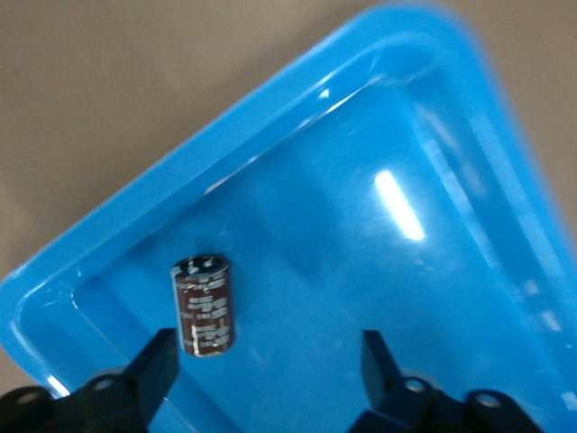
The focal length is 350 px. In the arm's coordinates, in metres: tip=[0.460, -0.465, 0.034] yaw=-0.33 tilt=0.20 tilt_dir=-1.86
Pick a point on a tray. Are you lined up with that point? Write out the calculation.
Tray: at (271, 103)
Where the gripper would land: (272, 308)
Offset right in the picture ≈ 0.004 m
Offset up in the picture ≈ 0.111 m
Picture right, in the arm's axes = (cos(yaw), sin(yaw)) = (cos(-0.33), sin(-0.33)) = (0.946, -0.324)
Picture up, in the arm's axes = (-sin(yaw), cos(yaw)) = (0.324, 0.946)
Move = offset right · picture right + offset up · picture up = 0.004 · (0.946, -0.324) + 0.111 · (0.324, 0.946) = (0.040, 0.104) m
New position = tip + move = (0.460, -0.465) + (0.040, 0.104) = (0.500, -0.361) m
Distance to move = √(0.040² + 0.104²) = 0.111 m
Lined up (within 0.02 m)? 0.111 ≥ 0.02, so no
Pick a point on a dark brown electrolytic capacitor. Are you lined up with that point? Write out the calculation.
Dark brown electrolytic capacitor: at (205, 304)
Where the gripper would land: (272, 308)
Offset right in the picture ≈ -0.031 m
Offset up in the picture ≈ 0.020 m
Picture right, in the arm's axes = (cos(yaw), sin(yaw)) = (cos(-0.33), sin(-0.33)) = (0.946, -0.324)
Picture up, in the arm's axes = (-sin(yaw), cos(yaw)) = (0.324, 0.946)
Move = offset right · picture right + offset up · picture up = -0.031 · (0.946, -0.324) + 0.020 · (0.324, 0.946) = (-0.023, 0.029) m
New position = tip + move = (0.460, -0.465) + (-0.023, 0.029) = (0.437, -0.436) m
Distance to move = √((-0.023)² + 0.029²) = 0.037 m
Lined up (within 0.02 m)? 0.037 ≥ 0.02, so no
